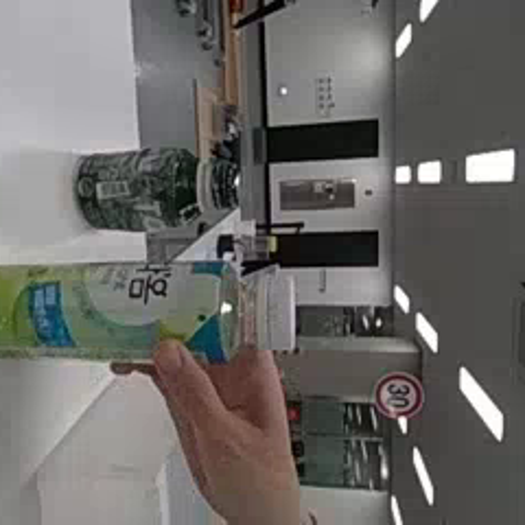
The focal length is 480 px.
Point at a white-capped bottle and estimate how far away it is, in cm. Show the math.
Pixel: (101, 311)
Edges: (130, 263), (130, 359)
Size in the image = 359 − 263 = 96 px
Actual size ≈ 5.4 cm
Depth = focal length × actual size ÷ size in the image = 480 × 5.4 ÷ 96 = 27.0 cm
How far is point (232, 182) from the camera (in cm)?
36.0
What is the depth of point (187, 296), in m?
0.250
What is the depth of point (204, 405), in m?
0.247
